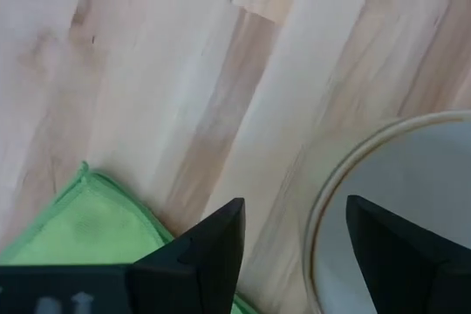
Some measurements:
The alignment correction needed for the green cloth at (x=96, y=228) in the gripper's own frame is 128 mm to the left and 54 mm down.
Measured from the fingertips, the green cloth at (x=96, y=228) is 154 mm away.
